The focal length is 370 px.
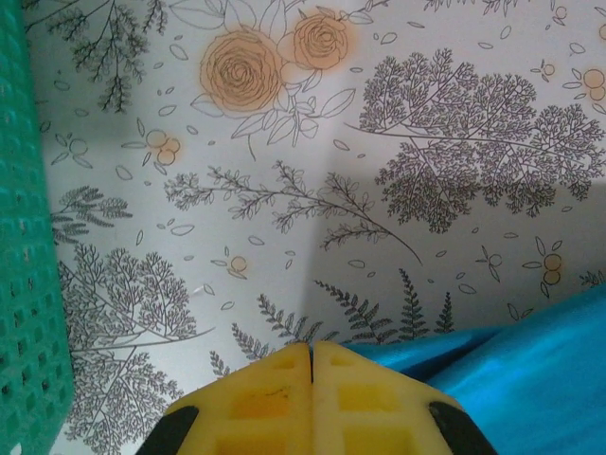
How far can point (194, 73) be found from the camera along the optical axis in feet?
0.575

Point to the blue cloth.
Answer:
[530,352]

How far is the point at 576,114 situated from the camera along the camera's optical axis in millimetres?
188

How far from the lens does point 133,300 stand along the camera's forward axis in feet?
0.591

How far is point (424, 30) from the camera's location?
181mm

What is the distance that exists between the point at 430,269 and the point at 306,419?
14.4cm

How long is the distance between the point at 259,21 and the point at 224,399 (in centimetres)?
17.0

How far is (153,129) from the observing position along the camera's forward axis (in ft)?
0.576

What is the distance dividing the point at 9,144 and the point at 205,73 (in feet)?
0.282

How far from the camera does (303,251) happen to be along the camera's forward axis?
18.4cm

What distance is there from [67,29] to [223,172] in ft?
0.320

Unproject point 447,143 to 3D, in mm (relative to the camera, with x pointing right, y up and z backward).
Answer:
(71, 42, -185)

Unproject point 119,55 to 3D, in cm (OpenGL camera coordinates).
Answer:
(-8.8, 8.2, -17.3)

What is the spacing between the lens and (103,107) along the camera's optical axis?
0.570 feet

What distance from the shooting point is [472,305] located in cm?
19.1
